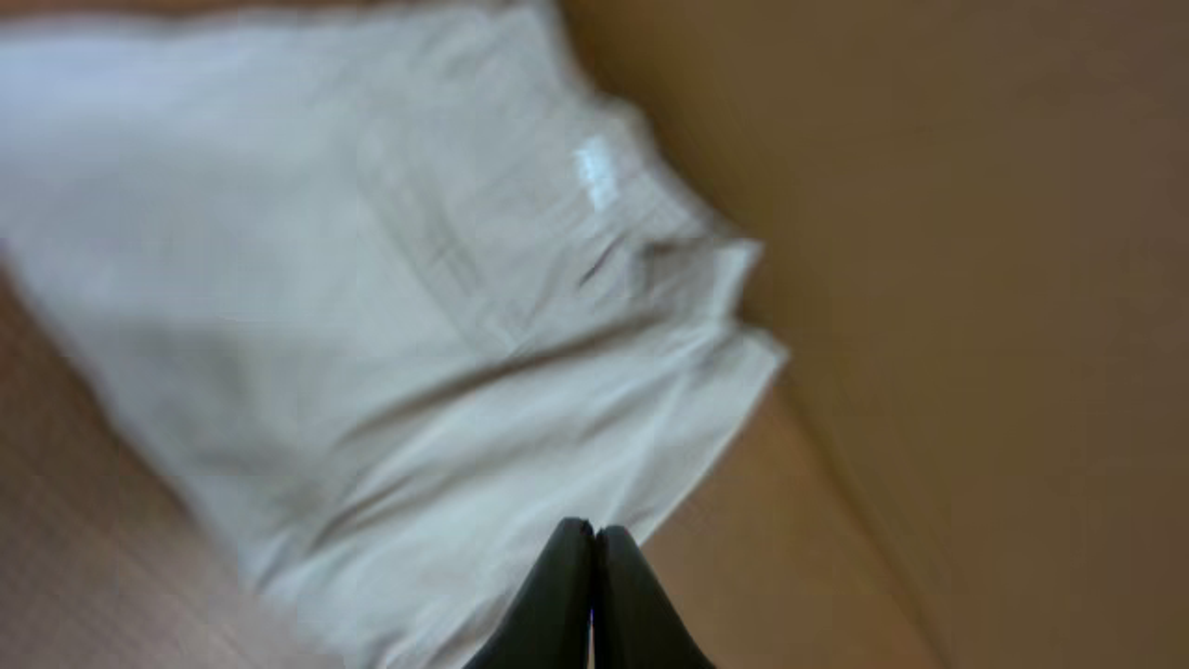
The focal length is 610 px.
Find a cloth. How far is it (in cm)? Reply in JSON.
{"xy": [378, 275], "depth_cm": 28.2}
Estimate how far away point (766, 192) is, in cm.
34.9
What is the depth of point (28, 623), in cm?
21.2
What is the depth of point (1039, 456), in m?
0.331
